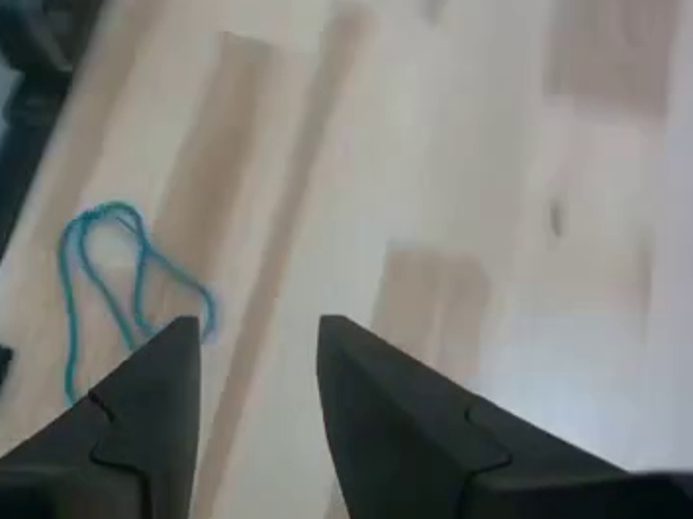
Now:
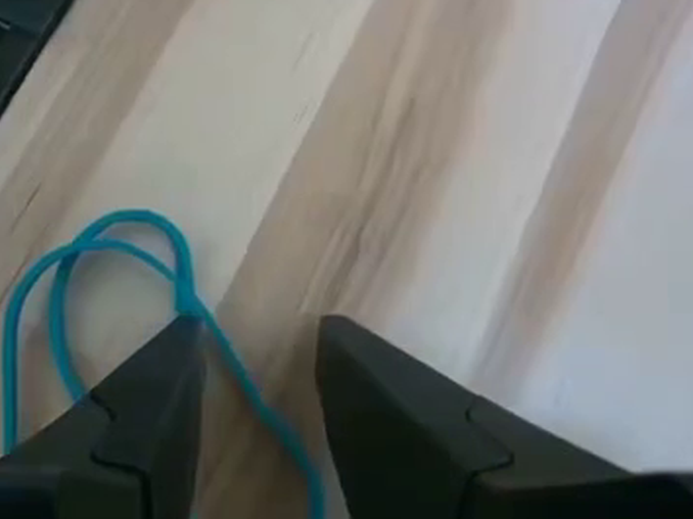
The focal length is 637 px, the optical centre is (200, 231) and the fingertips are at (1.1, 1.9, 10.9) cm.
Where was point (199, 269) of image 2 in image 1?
[144, 225]
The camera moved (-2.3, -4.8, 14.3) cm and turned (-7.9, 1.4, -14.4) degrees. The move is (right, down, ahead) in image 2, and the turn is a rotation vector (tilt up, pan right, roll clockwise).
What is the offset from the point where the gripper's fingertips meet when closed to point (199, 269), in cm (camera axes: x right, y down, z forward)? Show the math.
Same point in image 1: (144, 225)
Lens distortion: small
With the camera's turn undone = (144, 225) rotated by (7.9, -1.4, 14.4) degrees = (142, 121)
Parallax in y = 121 - 269 = -148 px
Pixels from centre = 121 - 231 = -110 px
Depth = (focal length · move down - pixels from centre · move ahead) / parallax = (637 · (-4.8) - (-110) · 14.3) / (-148) = (-3057.6 - (-1573)) / (-148) = -1484.6 / (-148) = 10.0 cm
Right of the camera = (x - centre x) · depth / focal length = (199 - 200) · 10.0 / 637 = 0.0 cm
Down from the camera = (y - centre y) · depth / focal length = (269 - 231) · 10.0 / 637 = 0.6 cm
Offset = (right, down, depth) - fingertips = (0.0, 0.6, 10.0) - (1.1, 1.9, 10.9) = (-1.1, -1.3, -0.9) cm
Would the fingertips close on that exact spot? maybe
